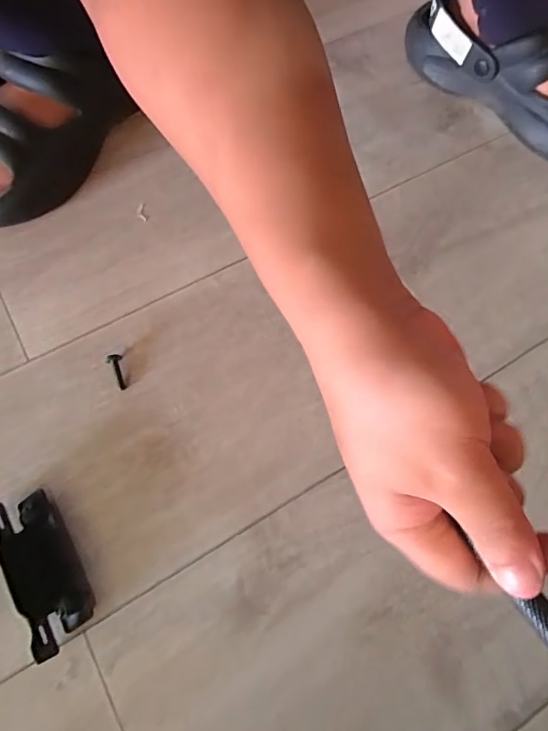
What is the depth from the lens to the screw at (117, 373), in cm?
37.4
